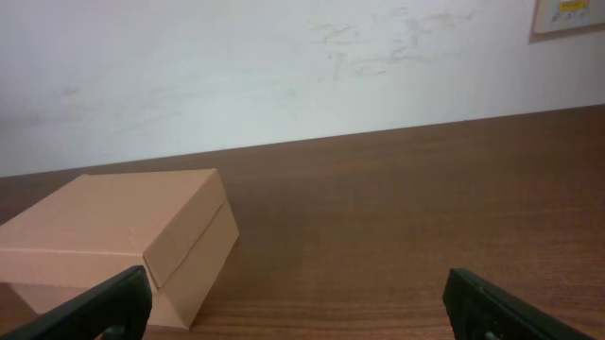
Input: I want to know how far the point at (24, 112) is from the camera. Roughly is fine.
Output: It's 664 millimeters away.
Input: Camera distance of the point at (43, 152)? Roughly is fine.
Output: Roughly 709 millimeters.
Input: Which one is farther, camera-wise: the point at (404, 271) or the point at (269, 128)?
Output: It's the point at (269, 128).
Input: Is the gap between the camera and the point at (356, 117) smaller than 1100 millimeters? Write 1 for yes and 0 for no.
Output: 1
